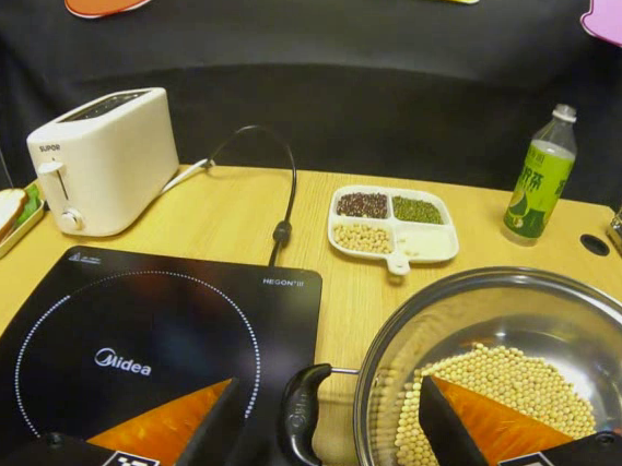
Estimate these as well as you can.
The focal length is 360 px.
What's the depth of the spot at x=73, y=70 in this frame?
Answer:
50.9 centimetres from the camera.
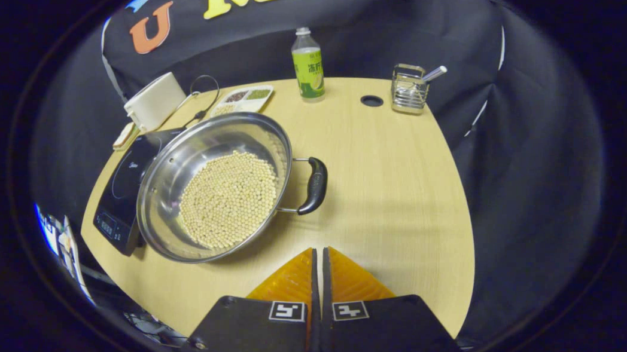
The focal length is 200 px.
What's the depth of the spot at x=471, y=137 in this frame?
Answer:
62.9 centimetres from the camera.
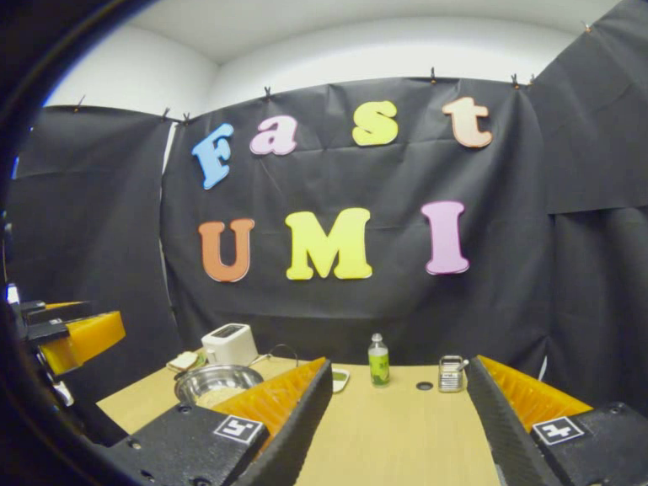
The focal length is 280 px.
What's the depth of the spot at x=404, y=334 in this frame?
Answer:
96.8 centimetres from the camera.
